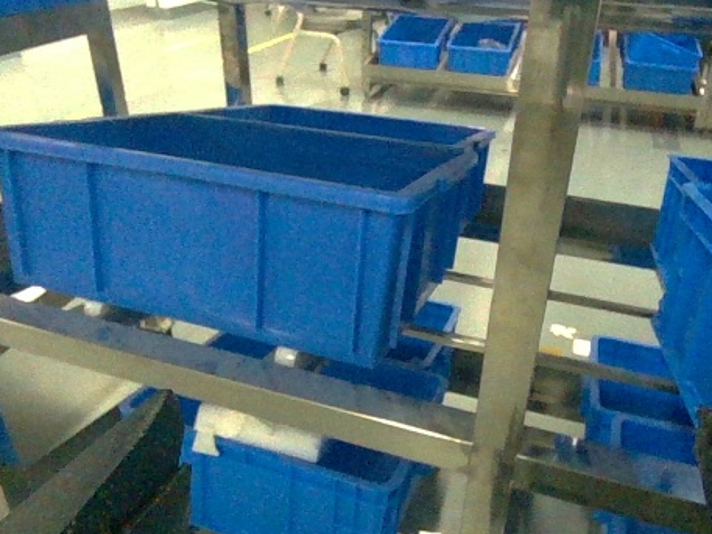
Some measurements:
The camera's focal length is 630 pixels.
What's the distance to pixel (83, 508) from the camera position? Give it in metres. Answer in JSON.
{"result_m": 0.073}
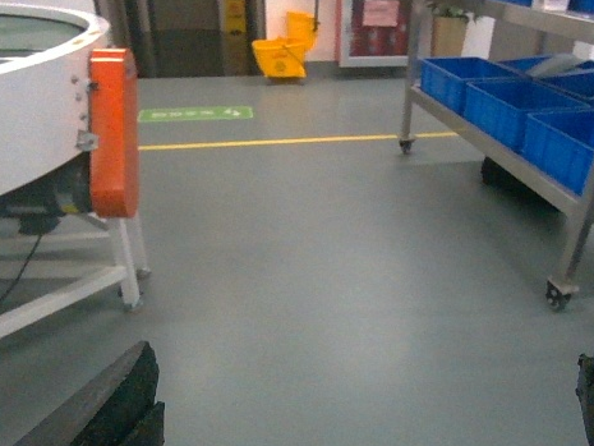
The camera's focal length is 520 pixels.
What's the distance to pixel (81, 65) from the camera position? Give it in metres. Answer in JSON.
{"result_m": 1.296}
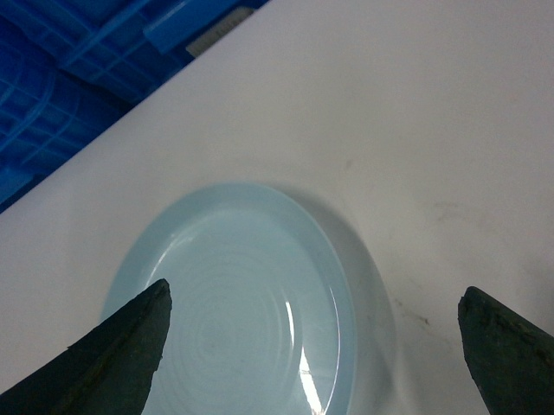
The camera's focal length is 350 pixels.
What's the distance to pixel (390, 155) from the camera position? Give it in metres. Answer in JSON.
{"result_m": 0.189}
